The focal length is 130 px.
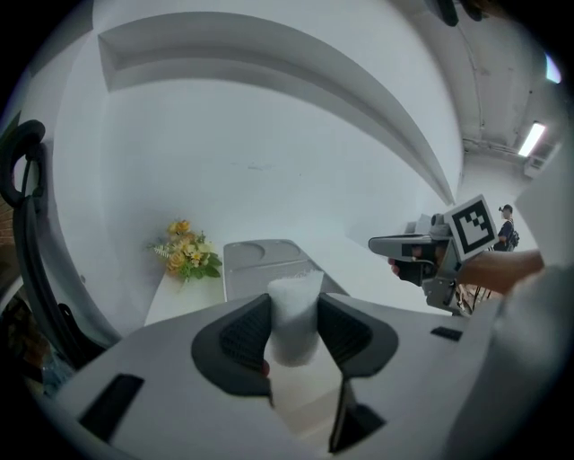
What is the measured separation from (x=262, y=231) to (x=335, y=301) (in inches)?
18.01

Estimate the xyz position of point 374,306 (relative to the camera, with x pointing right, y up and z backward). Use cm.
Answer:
(5.6, -5.0, -7.3)

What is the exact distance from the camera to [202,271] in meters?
0.310

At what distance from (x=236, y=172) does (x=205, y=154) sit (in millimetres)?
111

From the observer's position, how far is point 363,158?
58.6 cm

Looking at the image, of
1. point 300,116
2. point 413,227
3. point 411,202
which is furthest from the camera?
point 413,227

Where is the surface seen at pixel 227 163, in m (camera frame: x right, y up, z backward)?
(-0.195, 0.212, -0.381)

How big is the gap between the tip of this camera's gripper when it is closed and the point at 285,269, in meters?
0.162

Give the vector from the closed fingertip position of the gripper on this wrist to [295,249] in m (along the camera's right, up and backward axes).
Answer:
(0.009, 0.002, -0.245)

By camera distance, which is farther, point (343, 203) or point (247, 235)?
point (343, 203)

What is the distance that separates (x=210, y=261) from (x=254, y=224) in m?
0.213

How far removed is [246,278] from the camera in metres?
0.230

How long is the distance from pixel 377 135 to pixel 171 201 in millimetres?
971

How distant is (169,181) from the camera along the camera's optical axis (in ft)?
1.070

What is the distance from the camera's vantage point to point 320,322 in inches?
3.88

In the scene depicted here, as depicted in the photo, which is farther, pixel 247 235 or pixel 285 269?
pixel 247 235

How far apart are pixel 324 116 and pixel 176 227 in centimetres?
64.4

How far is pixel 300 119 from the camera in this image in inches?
16.01

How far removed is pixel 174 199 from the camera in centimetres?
35.0

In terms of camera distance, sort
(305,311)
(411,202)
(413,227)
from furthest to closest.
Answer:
1. (413,227)
2. (411,202)
3. (305,311)

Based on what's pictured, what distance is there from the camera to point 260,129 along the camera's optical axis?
1.238 ft

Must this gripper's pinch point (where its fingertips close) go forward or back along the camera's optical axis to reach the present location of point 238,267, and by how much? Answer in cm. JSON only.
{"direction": "forward", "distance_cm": 14.2}

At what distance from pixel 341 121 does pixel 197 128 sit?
545 mm

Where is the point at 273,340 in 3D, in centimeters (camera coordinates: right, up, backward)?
(-1.3, -9.8, -10.0)

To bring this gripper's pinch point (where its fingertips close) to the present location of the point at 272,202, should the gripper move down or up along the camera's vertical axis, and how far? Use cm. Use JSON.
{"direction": "up", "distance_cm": 15.5}

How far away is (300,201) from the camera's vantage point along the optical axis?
21.39 inches

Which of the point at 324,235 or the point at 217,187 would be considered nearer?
the point at 217,187
